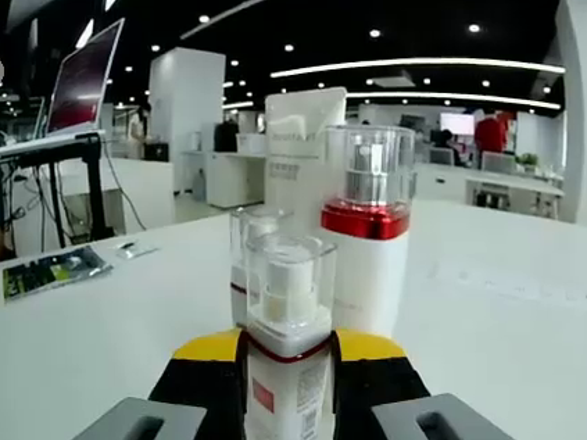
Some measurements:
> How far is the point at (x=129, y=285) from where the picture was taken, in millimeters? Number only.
306
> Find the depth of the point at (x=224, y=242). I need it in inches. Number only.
18.9
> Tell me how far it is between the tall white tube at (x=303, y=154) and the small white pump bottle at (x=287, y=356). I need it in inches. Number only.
3.8
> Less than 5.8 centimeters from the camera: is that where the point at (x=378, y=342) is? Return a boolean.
false
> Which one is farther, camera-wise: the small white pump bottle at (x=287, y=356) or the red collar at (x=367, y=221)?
red collar
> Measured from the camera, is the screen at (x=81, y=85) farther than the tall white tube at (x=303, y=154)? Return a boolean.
true
